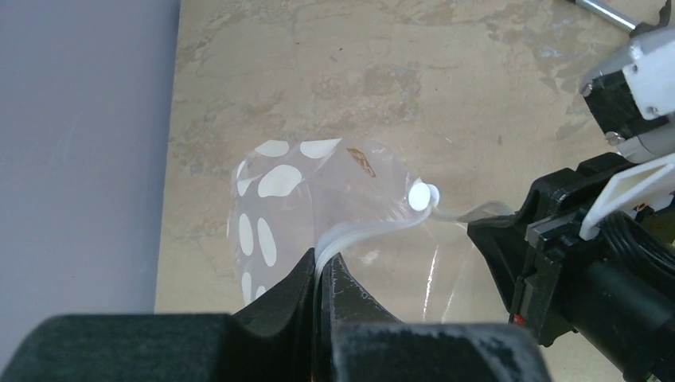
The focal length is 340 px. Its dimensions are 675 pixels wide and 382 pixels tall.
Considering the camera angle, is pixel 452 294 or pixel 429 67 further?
pixel 429 67

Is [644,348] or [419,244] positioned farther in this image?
[419,244]

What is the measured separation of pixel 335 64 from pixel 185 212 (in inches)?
11.93

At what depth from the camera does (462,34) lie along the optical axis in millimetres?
403

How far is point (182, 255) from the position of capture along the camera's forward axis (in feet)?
1.611

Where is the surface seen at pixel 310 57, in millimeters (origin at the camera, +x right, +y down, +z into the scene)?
(-46, -189, 473)

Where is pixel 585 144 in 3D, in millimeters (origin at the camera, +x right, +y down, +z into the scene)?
(243, -50, 339)

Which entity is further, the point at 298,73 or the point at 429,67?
the point at 298,73

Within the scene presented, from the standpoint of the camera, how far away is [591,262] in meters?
0.146

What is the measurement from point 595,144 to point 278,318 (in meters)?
0.382

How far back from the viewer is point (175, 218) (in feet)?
1.666

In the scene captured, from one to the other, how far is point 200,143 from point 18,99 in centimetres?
20.3

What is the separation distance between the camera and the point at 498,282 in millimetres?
233

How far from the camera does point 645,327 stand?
5.07 inches

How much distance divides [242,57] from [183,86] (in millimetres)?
115

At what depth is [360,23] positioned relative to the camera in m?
0.455

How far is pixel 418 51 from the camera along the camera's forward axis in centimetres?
41.9

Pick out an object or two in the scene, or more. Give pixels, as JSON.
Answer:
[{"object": "white slider", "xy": [420, 196]}, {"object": "zip-top bag", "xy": [275, 199]}]
